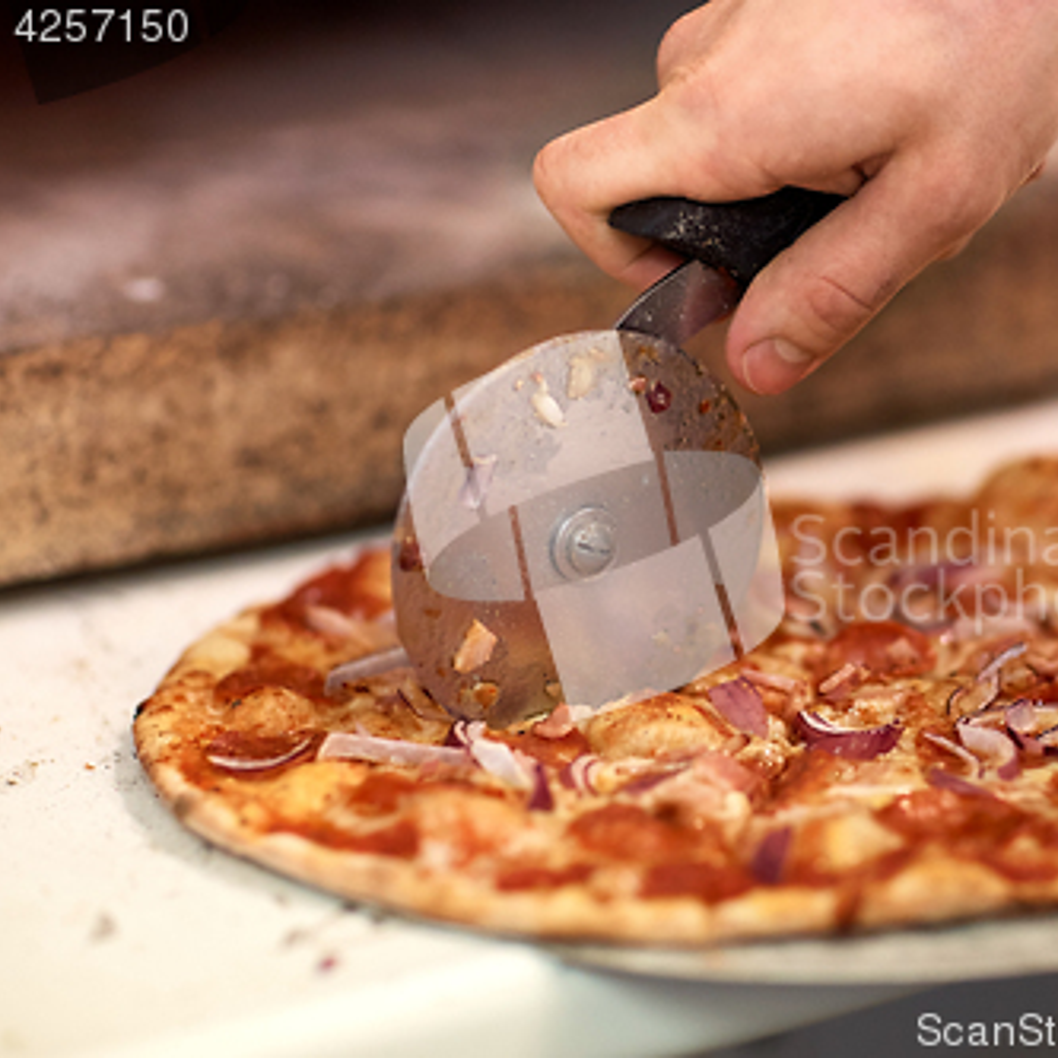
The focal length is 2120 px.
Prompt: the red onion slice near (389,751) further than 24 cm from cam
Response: Yes

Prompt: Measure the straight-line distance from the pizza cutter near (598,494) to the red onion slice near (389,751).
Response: Around 8.6 cm

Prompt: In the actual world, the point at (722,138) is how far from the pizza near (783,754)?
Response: Around 16.1 cm

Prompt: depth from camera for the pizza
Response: Around 55.7 cm

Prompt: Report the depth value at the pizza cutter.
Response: Around 55.7 cm

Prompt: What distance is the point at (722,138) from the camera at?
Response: Around 54.5 cm

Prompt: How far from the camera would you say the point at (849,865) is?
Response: Around 49.3 cm

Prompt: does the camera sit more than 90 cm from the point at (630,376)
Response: No

